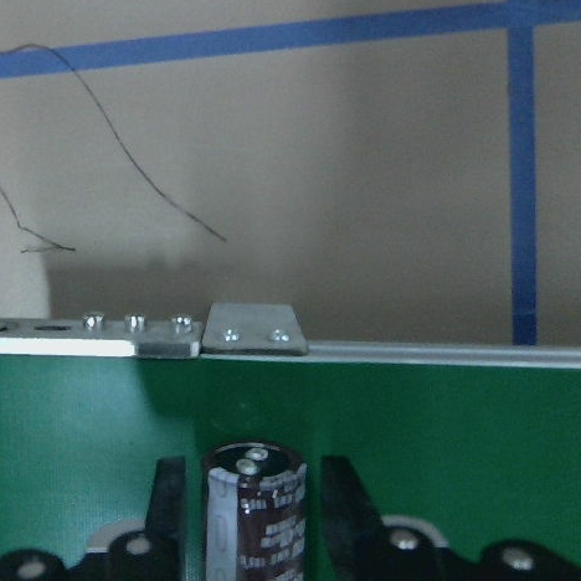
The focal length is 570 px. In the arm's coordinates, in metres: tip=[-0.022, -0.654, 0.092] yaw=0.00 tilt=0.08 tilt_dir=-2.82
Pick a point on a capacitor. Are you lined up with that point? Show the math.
Capacitor: pixel (256, 526)
Spot straight below the gripper: (251, 491)
Gap right in the picture ≈ 0.001 m
Gap up in the picture ≈ -0.003 m
Picture right, in the arm's axes = (cos(yaw), sin(yaw)) = (cos(0.00), sin(0.00)) = (1.000, 0.000)
Picture up, in the arm's axes = (-sin(yaw), cos(yaw)) = (0.000, 1.000)
Move = gap right × picture right + gap up × picture up = 0.001 × (1.000, 0.000) + (-0.003) × (0.000, 1.000) = (0.001, -0.003) m
Target = tip + move = (-0.022, -0.654) + (0.001, -0.003) = (-0.021, -0.657) m
Length of the move = √(0.001² + (-0.003)²) = 0.003 m
Lined up (within 0.02 m)? 0.003 < 0.02, so yes
